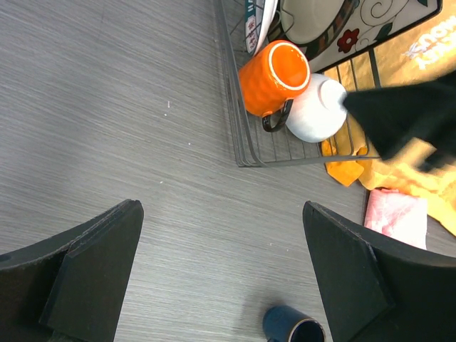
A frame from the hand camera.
With the camera's leftward direction counted as positive, is the sideways correction the gripper needs to line up with the cup positive or negative? Answer: Negative.
If the items were listed from top to bottom as they appear in the image, would the orange mug come after the cup? Answer: No.
If the photo is trimmed a little at a time from the top, which of the cup or the orange mug gets cut off first? Answer: The orange mug.
From the wrist camera's view, if the gripper slides right, is it moving toward or away from the cup? Answer: Toward.
